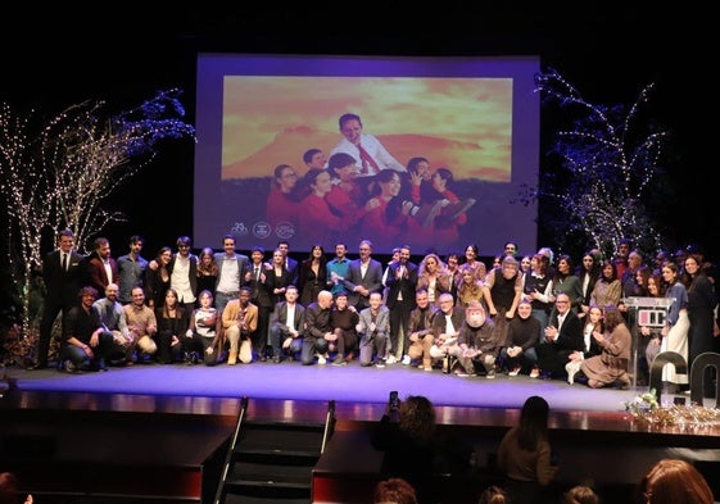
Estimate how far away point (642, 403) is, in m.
7.574
